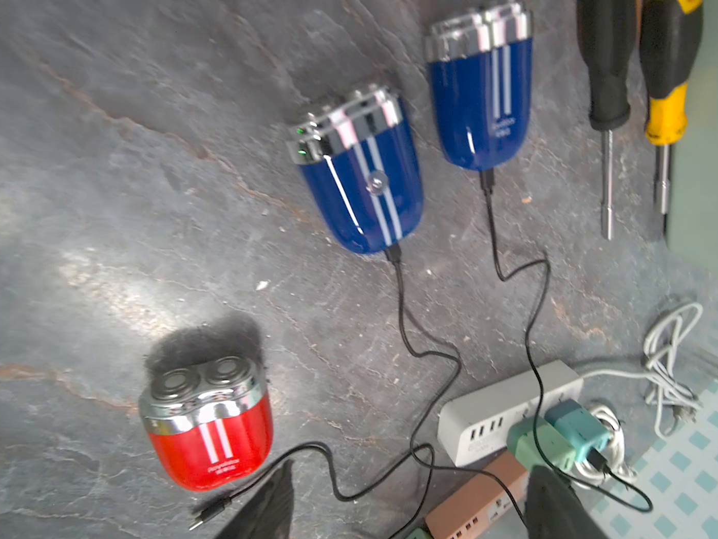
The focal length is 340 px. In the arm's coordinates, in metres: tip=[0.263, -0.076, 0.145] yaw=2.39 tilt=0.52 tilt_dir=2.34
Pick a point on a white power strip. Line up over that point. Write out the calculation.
White power strip: pixel (477, 418)
Going straight down, the gripper lands at: (294, 292)
Offset right in the image ≈ 0.129 m
Offset up in the image ≈ -0.137 m
Image right, in the arm's axes = (cos(yaw), sin(yaw)) = (cos(2.39), sin(2.39)) = (-0.731, 0.683)
Image up, in the arm's axes = (-sin(yaw), cos(yaw)) = (-0.683, -0.731)
Move = offset right × image right + offset up × image up = 0.129 × (-0.731, 0.683) + (-0.137) × (-0.683, -0.731) = (-0.001, 0.188) m
Target = tip + move = (0.263, -0.076) + (-0.001, 0.188) = (0.262, 0.112) m
Length of the move = √((-0.001)² + 0.188²) = 0.188 m
Lined up to begin with (within 0.02 m)? 0.188 ≥ 0.02, so no
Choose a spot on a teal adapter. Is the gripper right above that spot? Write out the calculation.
Teal adapter: pixel (584, 431)
Going straight down, the gripper lands at: (294, 292)
Offset right in the image ≈ 0.225 m
Offset up in the image ≈ -0.165 m
Image right, in the arm's axes = (cos(yaw), sin(yaw)) = (cos(2.39), sin(2.39)) = (-0.731, 0.683)
Image up, in the arm's axes = (-sin(yaw), cos(yaw)) = (-0.683, -0.731)
Move = offset right × image right + offset up × image up = 0.225 × (-0.731, 0.683) + (-0.165) × (-0.683, -0.731) = (-0.052, 0.274) m
Target = tip + move = (0.263, -0.076) + (-0.052, 0.274) = (0.211, 0.198) m
Length of the move = √((-0.052)² + 0.274²) = 0.279 m
Lined up (within 0.02 m)? 0.279 ≥ 0.02, so no
